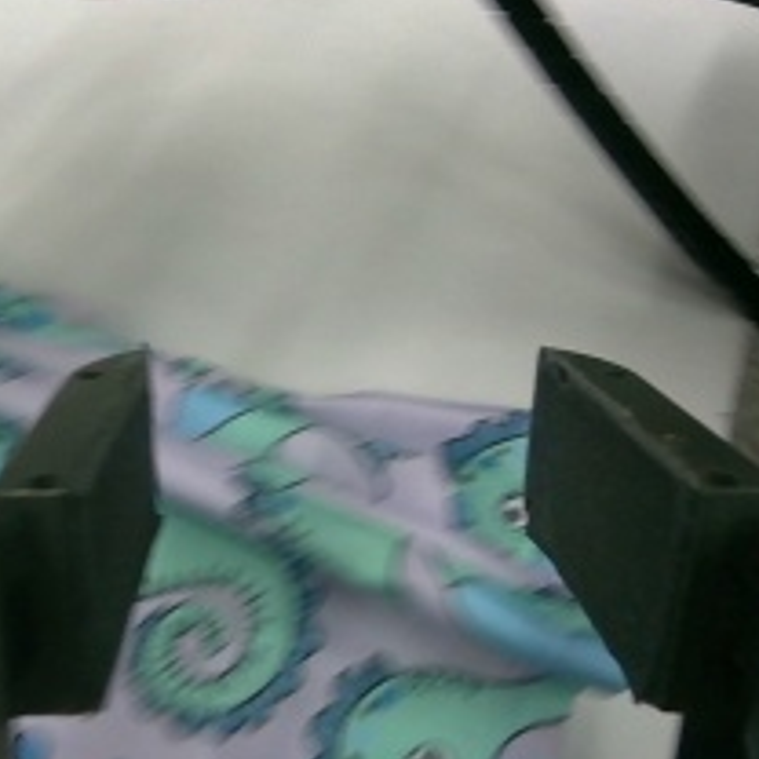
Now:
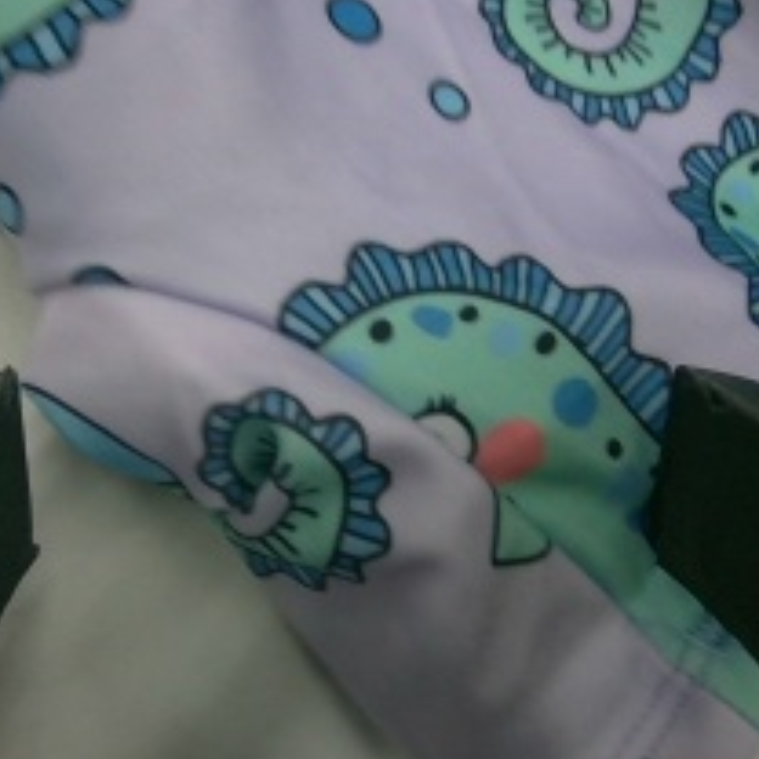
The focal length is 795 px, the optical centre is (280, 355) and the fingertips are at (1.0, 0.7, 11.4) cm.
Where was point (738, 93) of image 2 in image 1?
[341, 654]
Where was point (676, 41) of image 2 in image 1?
[281, 634]
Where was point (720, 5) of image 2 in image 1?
[311, 590]
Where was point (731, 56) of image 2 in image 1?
[329, 627]
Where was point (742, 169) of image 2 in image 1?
[359, 715]
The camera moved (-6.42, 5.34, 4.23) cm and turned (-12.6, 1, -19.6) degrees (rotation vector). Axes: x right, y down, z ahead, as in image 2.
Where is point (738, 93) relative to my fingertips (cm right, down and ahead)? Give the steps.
Match in image 1: (341, 654)
Lens distortion: small
Without the rotation = (341, 654) rotated by (12.6, -1, 19.6) degrees = (255, 471)
Parallax in x = 255 - 738 = -483 px
Pixels from centre = 255 - 280 = -25 px
Depth = (focal length * move right - pixels from centre * move ahead) / parallax = (795 * (-6.42) - (-25) * 4.23) / (-483) = (-5103.9 - (-105.75)) / (-483) = -4998.15 / (-483) = 10.3 cm
Right of the camera = (x - centre x) * depth / focal length = (738 - 280) * 10.3 / 795 = 5.9 cm
Down from the camera = (y - centre y) * depth / focal length = (93 - 355) * 10.3 / 795 = -3.4 cm
From the fingertips = (right, down, depth) - fingertips = (5.9, -3.4, 10.3) - (1.0, 0.7, 11.4) = (4.9, -4.1, -1.1) cm
Between the fingers? no
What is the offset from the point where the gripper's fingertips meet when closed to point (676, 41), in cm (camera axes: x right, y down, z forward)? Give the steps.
Match in image 1: (281, 634)
Lens distortion: small
Without the rotation = (281, 634) rotated by (12.6, -1, 19.6) degrees = (207, 435)
Parallax in x = 207 - 676 = -469 px
Pixels from centre = 207 - 280 = -73 px
Depth = (focal length * move right - pixels from centre * move ahead) / parallax = (795 * (-6.42) - (-73) * 4.23) / (-469) = (-5103.9 - (-308.79)) / (-469) = -4795.11 / (-469) = 10.2 cm
Right of the camera = (x - centre x) * depth / focal length = (676 - 280) * 10.2 / 795 = 5.1 cm
Down from the camera = (y - centre y) * depth / focal length = (41 - 355) * 10.2 / 795 = -4.0 cm
From the fingertips = (right, down, depth) - fingertips = (5.1, -4.0, 10.2) - (1.0, 0.7, 11.4) = (4.1, -4.7, -1.2) cm
Between the fingers? no
